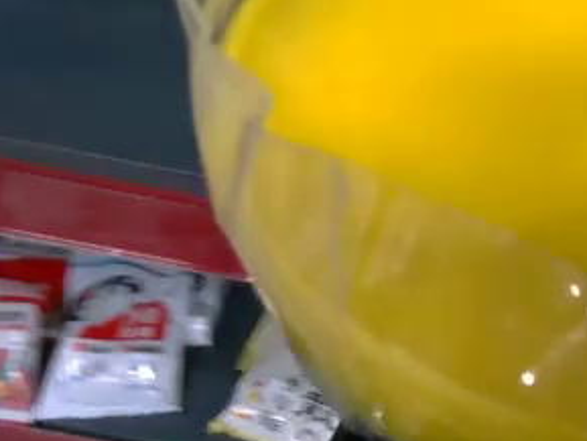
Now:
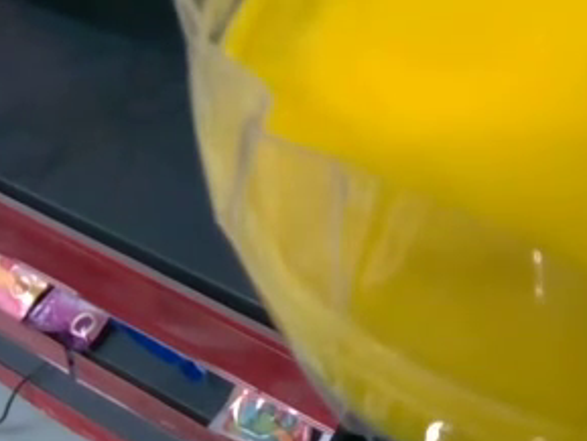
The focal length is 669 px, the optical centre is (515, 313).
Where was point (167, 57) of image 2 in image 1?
out of view
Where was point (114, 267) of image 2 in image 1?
out of view
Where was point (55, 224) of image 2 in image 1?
out of view
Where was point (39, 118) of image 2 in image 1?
out of view
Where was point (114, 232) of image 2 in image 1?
out of view
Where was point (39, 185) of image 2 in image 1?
out of view
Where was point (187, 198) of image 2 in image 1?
out of view
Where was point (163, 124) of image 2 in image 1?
out of view
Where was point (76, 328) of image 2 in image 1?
out of view
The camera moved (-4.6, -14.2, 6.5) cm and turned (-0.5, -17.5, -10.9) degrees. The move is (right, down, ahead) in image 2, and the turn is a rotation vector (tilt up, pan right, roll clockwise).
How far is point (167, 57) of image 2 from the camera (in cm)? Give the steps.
Same point in image 1: out of view, so can't triangulate
Depth ≈ 44.6 cm
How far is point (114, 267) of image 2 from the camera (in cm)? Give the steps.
Same point in image 1: out of view, so can't triangulate
Depth ≈ 35.5 cm
